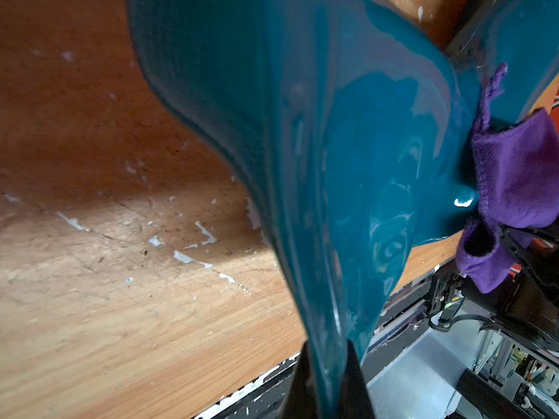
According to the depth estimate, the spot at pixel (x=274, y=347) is 21.8 cm from the camera.
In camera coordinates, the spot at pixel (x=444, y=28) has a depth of 20.1 cm.
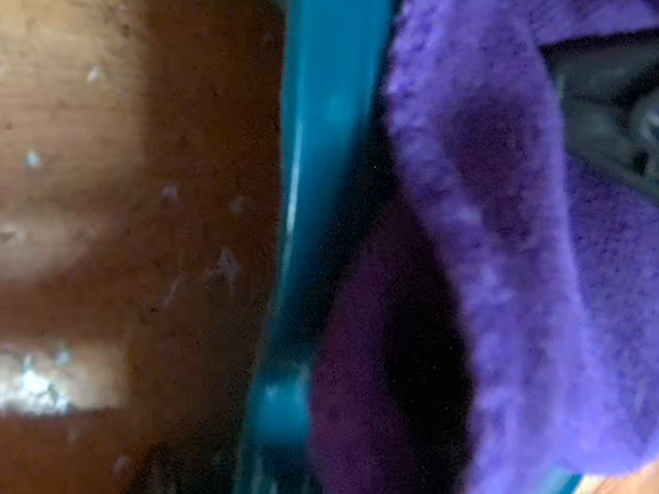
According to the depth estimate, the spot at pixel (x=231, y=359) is 10.9 cm from the camera.
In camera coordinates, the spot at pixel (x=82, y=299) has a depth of 8.4 cm.
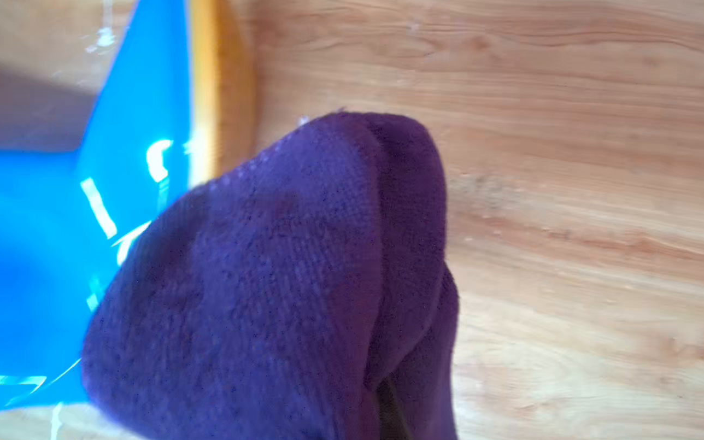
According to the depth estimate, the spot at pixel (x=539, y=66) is 23.6 cm from the camera.
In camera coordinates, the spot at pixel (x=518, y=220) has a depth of 24.4 cm.
